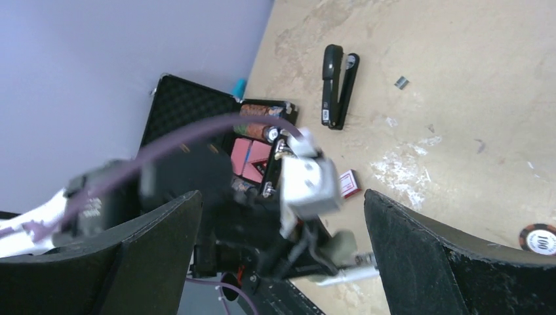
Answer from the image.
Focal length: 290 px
In the photo, the staples is found to the right of the gripper.
The distance from the fingertips to the stapler is 42.1 cm.
In this image, the depth of the staples is roughly 46.5 cm.
